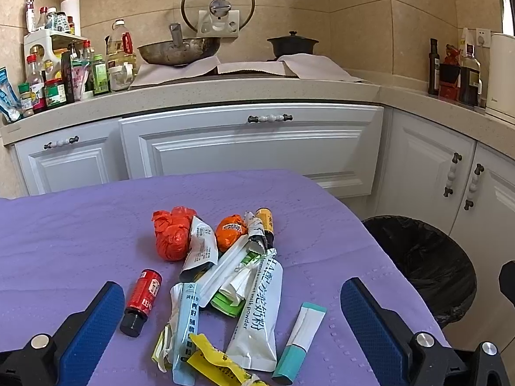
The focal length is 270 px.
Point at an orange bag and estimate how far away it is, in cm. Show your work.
Location: (173, 226)
Endpoints: (155, 228), (188, 236)
Apparent span = √((188 - 155)² + (236 - 228)²) = 34 px
Actual span ≈ 3.9 cm
Depth = focal length · actual span / apparent span = 270 · 3.9 / 34 = 31.0 cm
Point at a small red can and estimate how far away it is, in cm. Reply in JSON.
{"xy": [146, 287], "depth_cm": 23.9}
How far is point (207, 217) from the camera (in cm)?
38.0
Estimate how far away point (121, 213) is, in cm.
39.9
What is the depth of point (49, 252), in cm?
31.4
